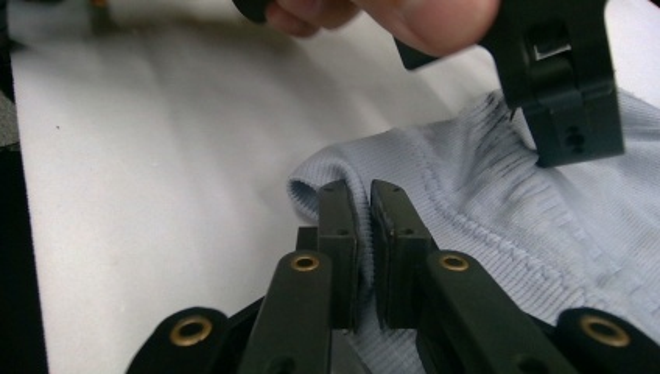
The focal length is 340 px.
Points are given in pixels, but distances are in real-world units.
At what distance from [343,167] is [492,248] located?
5.3cm

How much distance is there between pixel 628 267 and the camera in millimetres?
120

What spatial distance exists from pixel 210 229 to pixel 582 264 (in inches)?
4.69

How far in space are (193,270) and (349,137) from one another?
0.077m

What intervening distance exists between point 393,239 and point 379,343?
2.6cm

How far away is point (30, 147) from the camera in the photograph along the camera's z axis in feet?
0.340

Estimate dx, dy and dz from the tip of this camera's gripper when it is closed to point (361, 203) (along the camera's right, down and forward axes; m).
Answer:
(0.000, -0.002, -0.016)

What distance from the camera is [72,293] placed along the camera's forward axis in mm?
86

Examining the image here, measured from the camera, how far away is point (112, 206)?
0.101 meters

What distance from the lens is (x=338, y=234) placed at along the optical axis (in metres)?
0.074

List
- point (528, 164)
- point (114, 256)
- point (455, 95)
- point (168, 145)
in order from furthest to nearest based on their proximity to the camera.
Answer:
point (455, 95), point (528, 164), point (168, 145), point (114, 256)

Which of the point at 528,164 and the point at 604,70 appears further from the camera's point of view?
the point at 528,164

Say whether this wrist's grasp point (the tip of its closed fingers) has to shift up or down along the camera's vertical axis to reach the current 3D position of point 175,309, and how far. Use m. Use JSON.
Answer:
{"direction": "down", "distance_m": 0.026}

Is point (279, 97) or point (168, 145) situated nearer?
point (168, 145)

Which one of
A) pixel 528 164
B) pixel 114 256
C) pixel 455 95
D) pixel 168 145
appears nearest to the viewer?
pixel 114 256

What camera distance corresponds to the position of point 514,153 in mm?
140

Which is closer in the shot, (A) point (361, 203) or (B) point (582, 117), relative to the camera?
(A) point (361, 203)

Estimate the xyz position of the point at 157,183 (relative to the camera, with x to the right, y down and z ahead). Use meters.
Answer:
(-0.055, -0.001, 0.108)

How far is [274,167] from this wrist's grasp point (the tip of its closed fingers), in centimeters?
3.3

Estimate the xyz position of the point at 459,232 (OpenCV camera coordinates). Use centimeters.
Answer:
(4.2, 1.5, 10.8)

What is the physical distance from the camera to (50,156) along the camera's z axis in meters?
0.104

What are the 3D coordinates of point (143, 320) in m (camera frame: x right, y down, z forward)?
(-0.048, 0.035, 0.087)

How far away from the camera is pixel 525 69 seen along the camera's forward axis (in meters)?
0.105

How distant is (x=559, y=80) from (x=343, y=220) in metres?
0.084

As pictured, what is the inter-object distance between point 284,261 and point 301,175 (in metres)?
0.035

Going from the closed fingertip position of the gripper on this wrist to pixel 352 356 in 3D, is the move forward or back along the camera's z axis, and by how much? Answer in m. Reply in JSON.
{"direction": "back", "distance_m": 0.031}

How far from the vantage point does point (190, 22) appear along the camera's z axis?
5.98 inches
